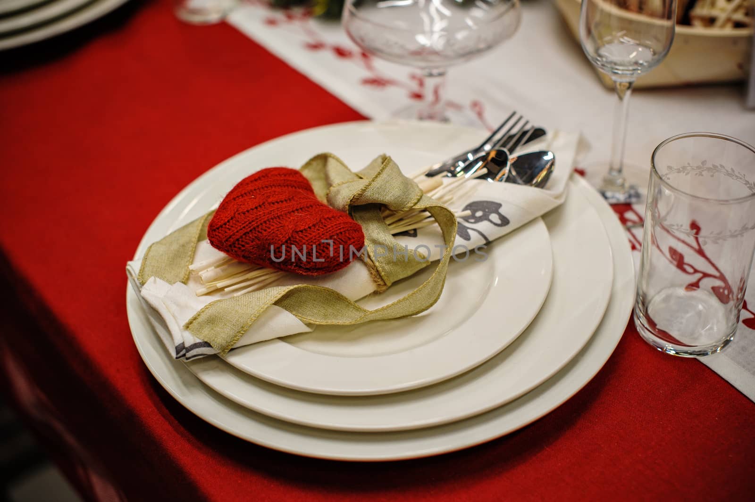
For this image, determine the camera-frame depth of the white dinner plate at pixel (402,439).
0.496 m
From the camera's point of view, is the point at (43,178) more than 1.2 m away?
no
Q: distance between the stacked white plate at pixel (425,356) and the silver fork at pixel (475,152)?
0.182 m
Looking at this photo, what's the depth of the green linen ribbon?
0.535 m
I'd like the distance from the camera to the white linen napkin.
0.553 m
